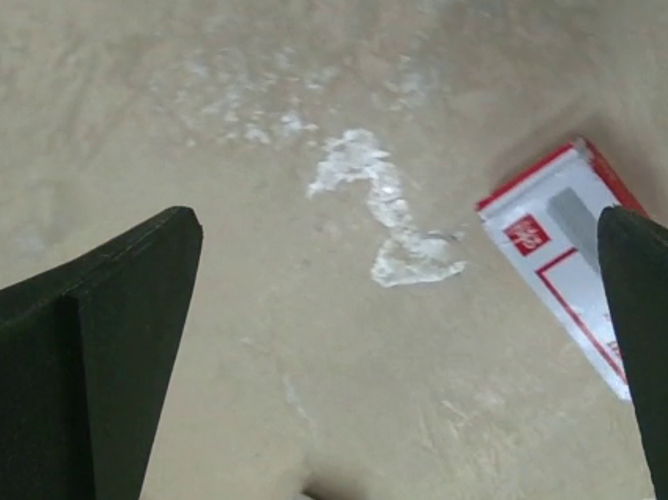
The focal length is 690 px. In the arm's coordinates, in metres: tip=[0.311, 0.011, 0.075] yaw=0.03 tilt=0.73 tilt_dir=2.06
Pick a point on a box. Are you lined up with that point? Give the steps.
Box: at (541, 211)
Spot straight below the gripper: (479, 149)
Error right in the picture ≈ 0.022 m
Error up in the picture ≈ -0.014 m
Picture right, in the arm's axes = (cos(yaw), sin(yaw)) = (cos(0.03), sin(0.03)) = (1.000, 0.030)
Picture up, in the arm's axes = (-sin(yaw), cos(yaw)) = (-0.030, 1.000)
Move = error right · picture right + error up · picture up = 0.022 · (1.000, 0.030) + (-0.014) · (-0.030, 1.000) = (0.022, -0.013) m
Target = tip + move = (0.311, 0.011) + (0.022, -0.013) = (0.333, -0.002) m
Length of the move = √(0.022² + (-0.013)²) = 0.026 m
Lined up (within 0.02 m)? 0.026 ≥ 0.02, so no
